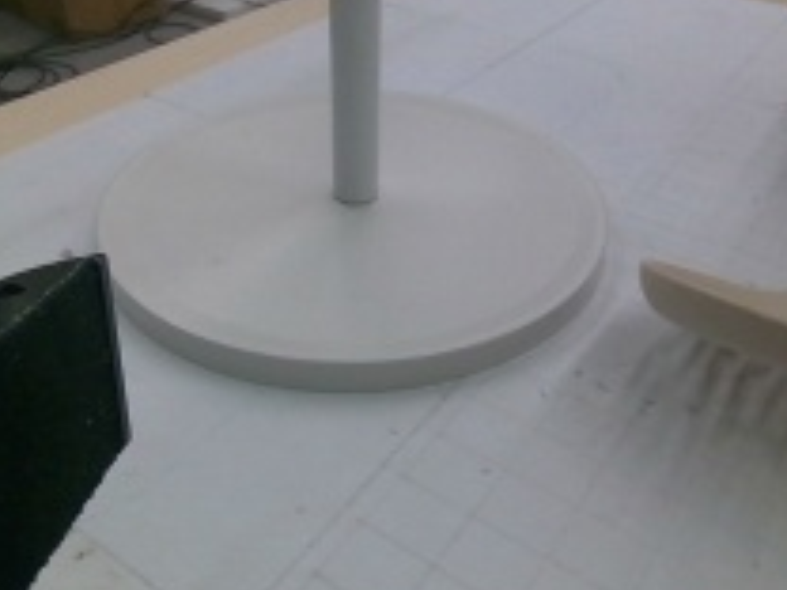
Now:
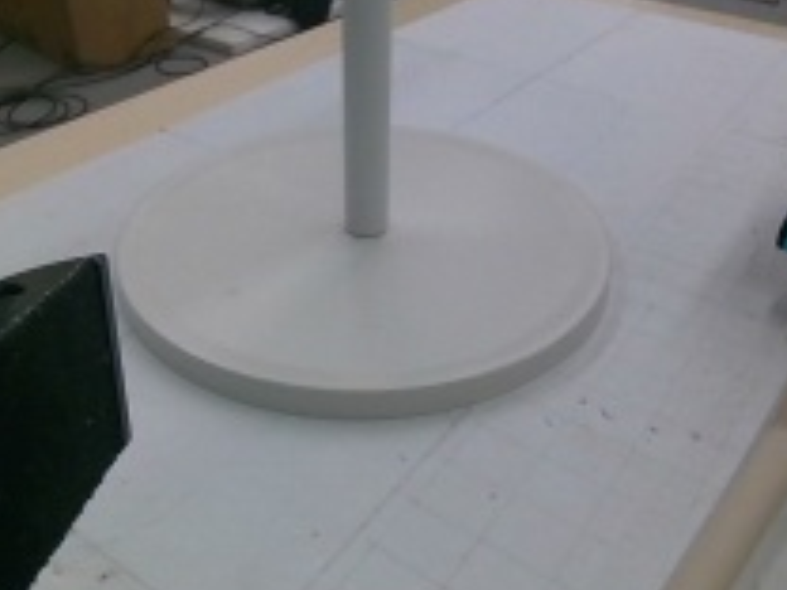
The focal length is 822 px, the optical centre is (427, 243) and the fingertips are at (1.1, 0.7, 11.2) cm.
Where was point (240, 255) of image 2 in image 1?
[224, 223]
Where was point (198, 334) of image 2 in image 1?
[181, 304]
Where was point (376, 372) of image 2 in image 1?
[365, 343]
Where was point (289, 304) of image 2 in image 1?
[275, 273]
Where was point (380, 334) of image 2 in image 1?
[369, 304]
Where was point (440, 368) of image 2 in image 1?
[431, 339]
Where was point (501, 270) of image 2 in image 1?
[494, 238]
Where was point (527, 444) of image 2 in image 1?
[521, 417]
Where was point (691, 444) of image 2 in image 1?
[689, 417]
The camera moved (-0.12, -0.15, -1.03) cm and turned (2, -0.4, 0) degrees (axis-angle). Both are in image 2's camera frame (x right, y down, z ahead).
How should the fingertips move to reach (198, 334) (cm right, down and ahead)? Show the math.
In image 1: (181, 304)
Lens distortion: small
Corrected for the turn = (181, 304) rotated by (-2, 0.4, 0) degrees = (186, 333)
Shift in x = 186 − 198 = -12 px
Pixels from centre = 186 − 427 = -241 px
Depth = (focal length × move right − pixels from centre × move ahead) / shift = (822 × (-0.12) − (-241) × (-1.03)) / (-12) = (-98.64 − 248.23) / (-12) = -346.87 / (-12) = 28.9 cm
Right of the camera = (x − centre x) × depth / focal length = (198 − 427) × 28.9 / 822 = -8.1 cm
Down from the camera = (y − centre y) × depth / focal length = (334 − 243) × 28.9 / 822 = 3.2 cm
From the fingertips = (right, down, depth) − fingertips = (-8.1, 3.2, 28.9) − (1.1, 0.7, 11.2) = (-9.2, 2.5, 17.7) cm
Between the fingers? no
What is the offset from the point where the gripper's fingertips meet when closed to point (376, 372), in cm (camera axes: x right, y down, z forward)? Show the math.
In image 1: (365, 343)
Lens distortion: small
Corrected for the turn = (365, 343) rotated by (-2, 0.4, 0) degrees = (370, 372)
Shift in x = 370 − 376 = -6 px, too small to triangulate
Estimated depth ≈ 27.6 cm
Right of the camera = (x − centre x) × depth / focal length = (376 − 427) × 27.6 / 822 = -1.7 cm
Down from the camera = (y − centre y) × depth / focal length = (372 − 243) × 27.6 / 822 = 4.3 cm
From the fingertips = (right, down, depth) − fingertips = (-1.7, 4.3, 27.6) − (1.1, 0.7, 11.2) = (-2.8, 3.6, 16.4) cm
Between the fingers? no
